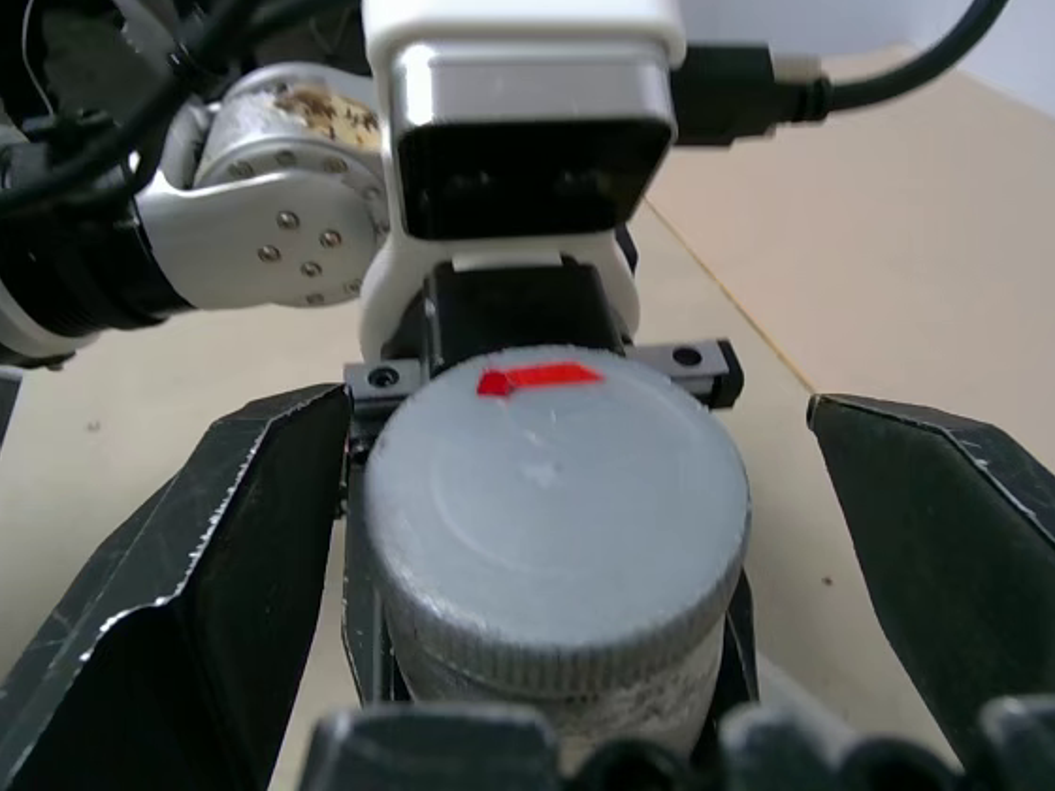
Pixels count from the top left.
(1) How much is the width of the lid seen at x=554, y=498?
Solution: I'd put it at 1.8 in.
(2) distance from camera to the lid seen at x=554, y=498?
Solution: The lid seen at x=554, y=498 sits about 3.4 in away.
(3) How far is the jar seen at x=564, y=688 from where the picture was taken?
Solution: That's 3.0 in.
